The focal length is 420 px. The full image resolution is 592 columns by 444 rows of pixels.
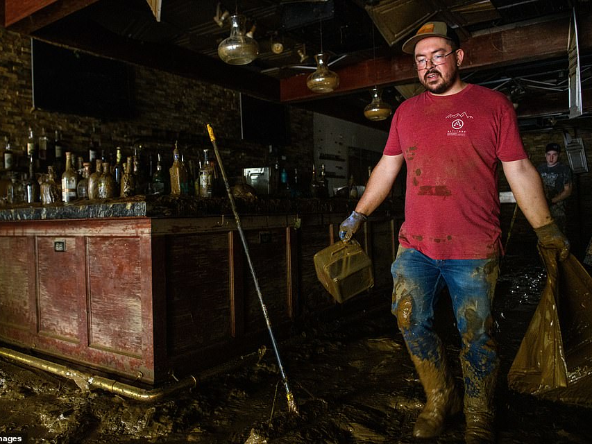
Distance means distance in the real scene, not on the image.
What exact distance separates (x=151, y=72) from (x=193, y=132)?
1.05 m

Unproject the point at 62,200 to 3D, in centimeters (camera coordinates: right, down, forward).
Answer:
(-202, -19, 364)

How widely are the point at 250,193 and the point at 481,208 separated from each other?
1801 millimetres

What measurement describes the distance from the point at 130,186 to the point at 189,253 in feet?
2.63

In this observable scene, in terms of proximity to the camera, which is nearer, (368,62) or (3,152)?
(3,152)

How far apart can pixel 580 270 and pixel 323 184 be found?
3961 millimetres

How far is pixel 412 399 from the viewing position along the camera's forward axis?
7.66ft

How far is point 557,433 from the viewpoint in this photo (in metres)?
1.96

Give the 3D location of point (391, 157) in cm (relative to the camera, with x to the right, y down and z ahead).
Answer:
(49, -33, 219)

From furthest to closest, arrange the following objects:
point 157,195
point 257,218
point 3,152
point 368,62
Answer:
point 368,62 → point 3,152 → point 257,218 → point 157,195

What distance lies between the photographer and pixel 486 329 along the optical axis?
73.3 inches

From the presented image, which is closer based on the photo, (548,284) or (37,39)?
(548,284)

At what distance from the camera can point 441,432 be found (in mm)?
1918

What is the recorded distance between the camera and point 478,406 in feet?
6.23

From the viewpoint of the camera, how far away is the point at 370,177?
224 centimetres

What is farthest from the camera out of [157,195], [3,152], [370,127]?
[370,127]

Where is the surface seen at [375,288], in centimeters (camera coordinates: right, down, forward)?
(85, 71, 455)

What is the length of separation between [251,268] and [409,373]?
1.29 meters

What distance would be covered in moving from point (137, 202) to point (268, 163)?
574 cm

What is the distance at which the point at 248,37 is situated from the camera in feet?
12.4

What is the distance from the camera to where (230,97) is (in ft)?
24.3

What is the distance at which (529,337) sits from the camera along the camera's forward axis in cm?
218

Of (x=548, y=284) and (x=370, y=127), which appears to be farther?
(x=370, y=127)
